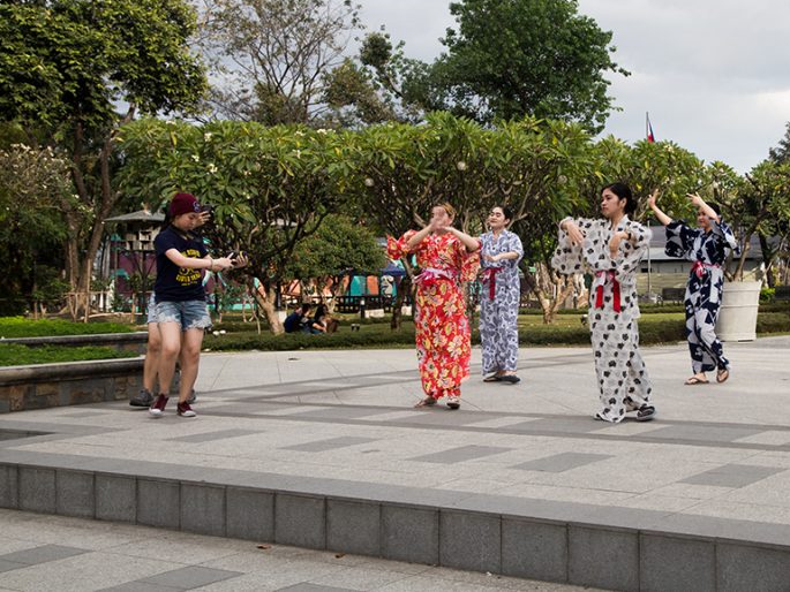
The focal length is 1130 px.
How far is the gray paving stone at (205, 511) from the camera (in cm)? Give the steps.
Edges: (202, 483), (202, 533)
Physical size ~ 25.5 cm
Size in the image = 533 - 483 = 50 px
Depth = focal length * physical size / size in the image = 1130 * 25.5 / 50 = 576.3 cm
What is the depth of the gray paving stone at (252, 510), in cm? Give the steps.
Edges: (249, 487), (249, 540)
Physical size ~ 25.7 cm
Size in the image = 540 - 487 = 53 px
Depth = focal length * physical size / size in the image = 1130 * 25.7 / 53 = 547.9 cm
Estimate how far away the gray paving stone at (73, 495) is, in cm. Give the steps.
Edges: (74, 469), (74, 516)
Physical size ~ 25.6 cm
Size in the image = 516 - 469 = 47 px
Depth = focal length * physical size / size in the image = 1130 * 25.6 / 47 = 615.5 cm
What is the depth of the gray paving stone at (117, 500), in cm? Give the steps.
Edges: (115, 474), (115, 521)
Physical size ~ 25.2 cm
Size in the image = 521 - 474 = 47 px
Depth = focal length * physical size / size in the image = 1130 * 25.2 / 47 = 605.9 cm
